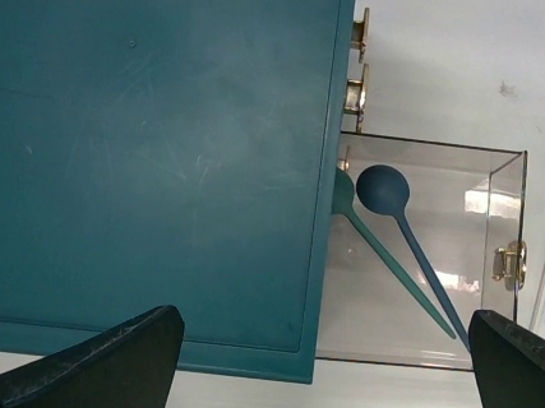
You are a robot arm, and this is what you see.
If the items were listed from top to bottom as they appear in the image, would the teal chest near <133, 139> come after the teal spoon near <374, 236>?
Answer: No.
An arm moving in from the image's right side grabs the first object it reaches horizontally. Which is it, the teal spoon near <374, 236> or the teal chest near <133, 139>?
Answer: The teal spoon.
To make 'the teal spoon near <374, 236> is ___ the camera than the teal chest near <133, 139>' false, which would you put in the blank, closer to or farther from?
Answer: Closer to.
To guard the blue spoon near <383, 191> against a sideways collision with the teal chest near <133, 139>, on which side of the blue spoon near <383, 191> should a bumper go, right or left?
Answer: Left.
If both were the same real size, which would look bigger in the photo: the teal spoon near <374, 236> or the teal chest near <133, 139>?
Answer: The teal chest.
